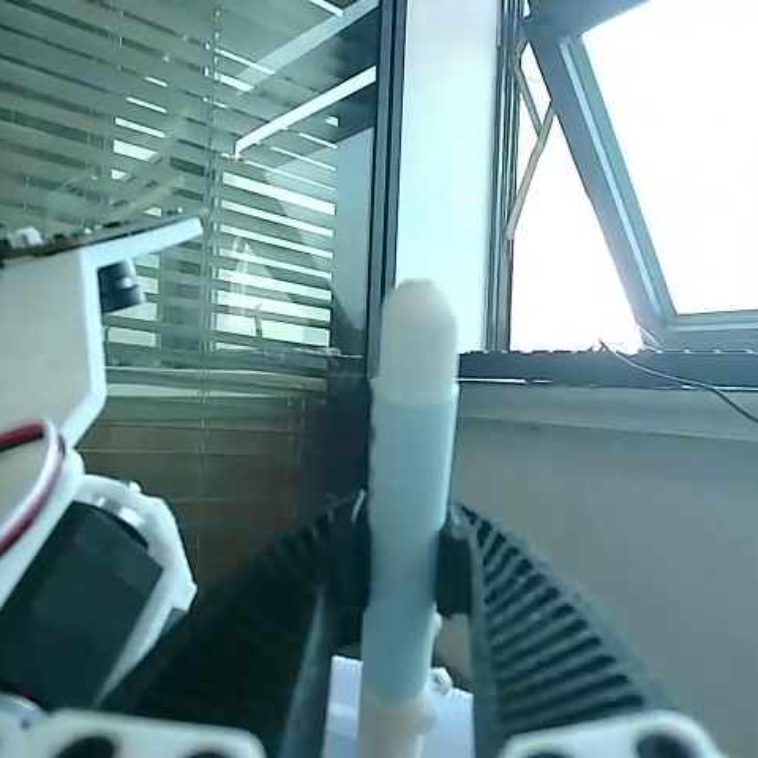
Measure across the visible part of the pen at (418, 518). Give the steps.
True size ≈ 1.3 cm
Endpoints: (369, 517), (445, 520)
Size in pixels = √((445 - 369)² + (520 - 517)²) = 76 px
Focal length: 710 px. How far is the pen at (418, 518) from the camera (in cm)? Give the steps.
Distance = focal length × true size / size in pixels = 710 × 1.3 / 76 = 12.1 cm
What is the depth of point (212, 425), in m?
0.67
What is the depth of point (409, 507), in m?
0.12
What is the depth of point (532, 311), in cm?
81.7
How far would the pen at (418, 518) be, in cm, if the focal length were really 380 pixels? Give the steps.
Distance = focal length × true size / size in pixels = 380 × 1.3 / 76 = 6.5 cm
